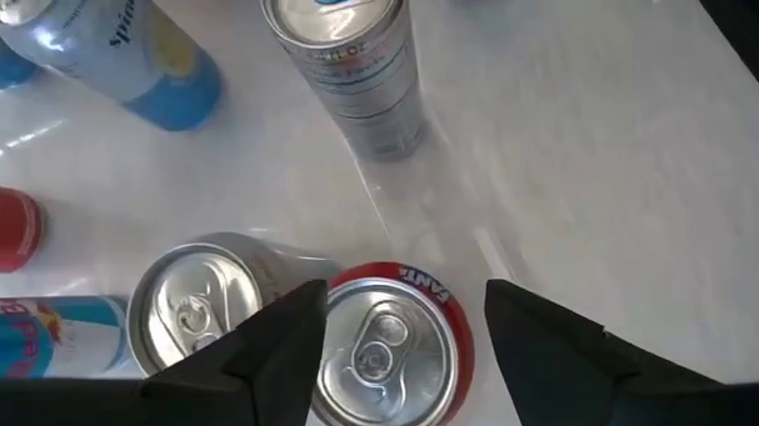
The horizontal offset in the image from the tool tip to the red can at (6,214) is 10.7 inches left.
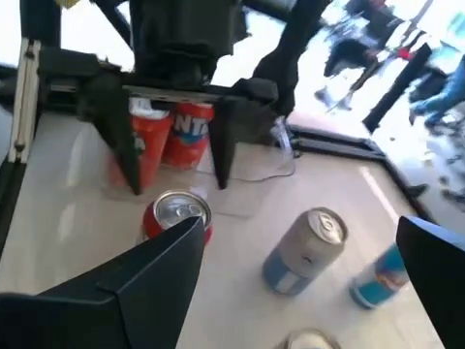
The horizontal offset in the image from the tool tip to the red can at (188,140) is 5.2 inches left.
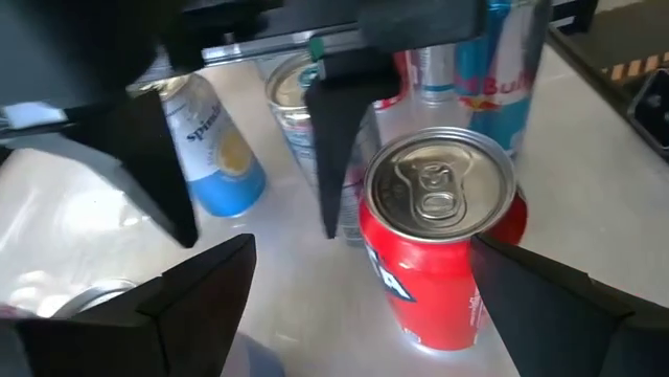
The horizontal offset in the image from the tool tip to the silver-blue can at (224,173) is 4.0 inches left.
